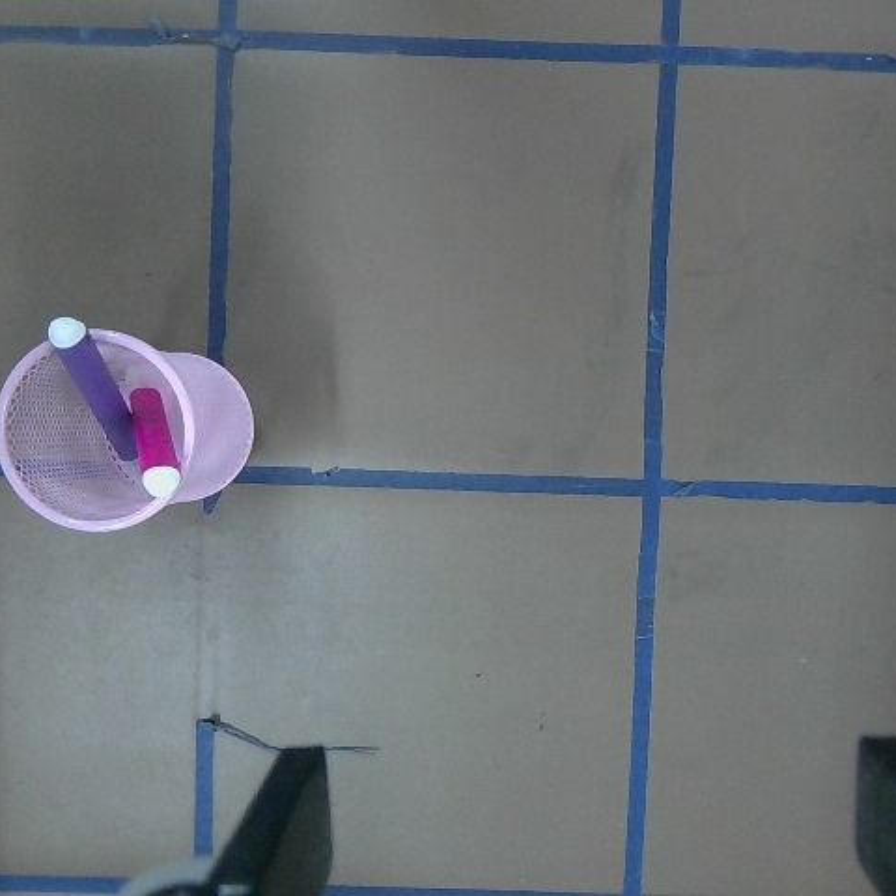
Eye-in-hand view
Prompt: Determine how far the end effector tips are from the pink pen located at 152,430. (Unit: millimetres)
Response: 298 millimetres, roughly.

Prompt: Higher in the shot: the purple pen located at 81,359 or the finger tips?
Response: The purple pen located at 81,359 is higher in the shot.

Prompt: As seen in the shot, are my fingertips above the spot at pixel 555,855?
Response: Yes.

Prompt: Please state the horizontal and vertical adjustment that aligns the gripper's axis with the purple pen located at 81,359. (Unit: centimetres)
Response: The sideways and vertical offset from the gripper's axis to the purple pen located at 81,359 is 19.5 centimetres left and 7.2 centimetres up.

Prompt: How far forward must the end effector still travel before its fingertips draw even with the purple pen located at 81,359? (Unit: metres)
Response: I'd say 0.206 metres.

